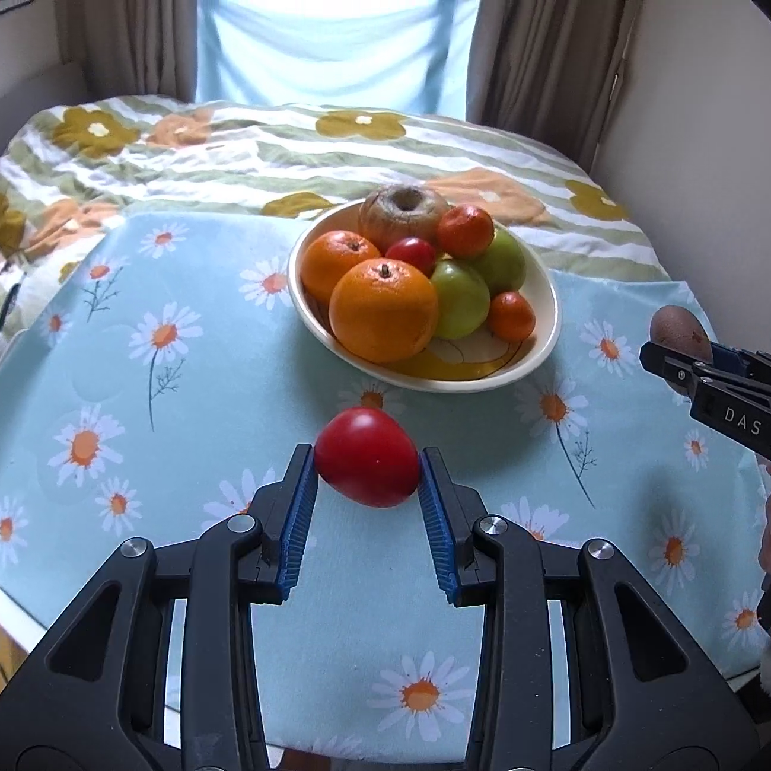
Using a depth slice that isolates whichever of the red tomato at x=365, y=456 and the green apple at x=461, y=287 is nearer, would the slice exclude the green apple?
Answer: Yes
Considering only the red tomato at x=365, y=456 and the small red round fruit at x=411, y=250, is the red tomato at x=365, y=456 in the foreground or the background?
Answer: The foreground
